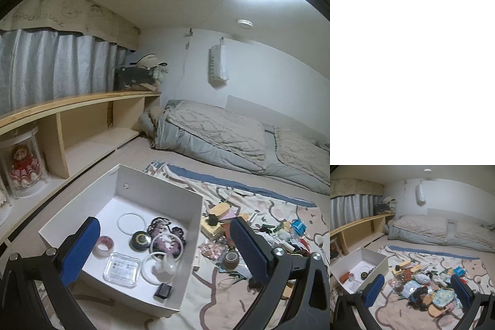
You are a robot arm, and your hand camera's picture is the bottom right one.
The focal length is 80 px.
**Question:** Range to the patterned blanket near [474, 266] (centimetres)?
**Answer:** 46 centimetres.

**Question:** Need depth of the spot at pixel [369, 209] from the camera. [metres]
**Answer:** 1.03 metres.

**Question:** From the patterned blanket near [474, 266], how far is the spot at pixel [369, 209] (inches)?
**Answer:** 60 inches.

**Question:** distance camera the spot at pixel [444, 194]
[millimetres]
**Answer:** 935 millimetres.

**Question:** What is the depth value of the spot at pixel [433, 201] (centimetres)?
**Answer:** 105 centimetres.

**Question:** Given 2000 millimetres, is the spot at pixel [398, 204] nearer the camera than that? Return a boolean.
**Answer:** True

